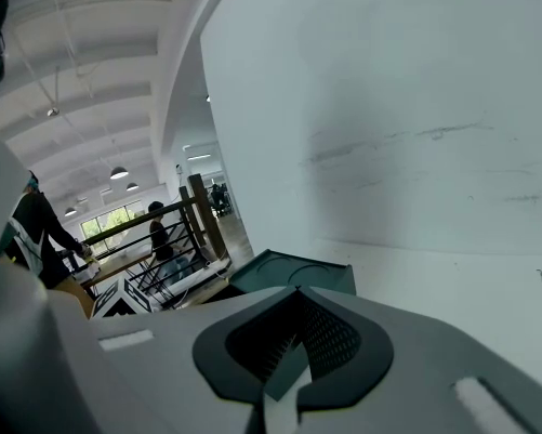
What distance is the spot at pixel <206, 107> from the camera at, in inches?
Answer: I'd say 128.4 in.
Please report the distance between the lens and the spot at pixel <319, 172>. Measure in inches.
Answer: The spot at pixel <319, 172> sits about 18.4 in away.
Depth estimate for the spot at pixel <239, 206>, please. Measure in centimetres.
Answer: Roughly 97.5 cm.
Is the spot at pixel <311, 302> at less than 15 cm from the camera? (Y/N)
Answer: Y
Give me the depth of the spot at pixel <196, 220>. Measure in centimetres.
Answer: Looks like 264.0 cm.
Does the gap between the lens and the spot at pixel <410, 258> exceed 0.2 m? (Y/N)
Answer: Y
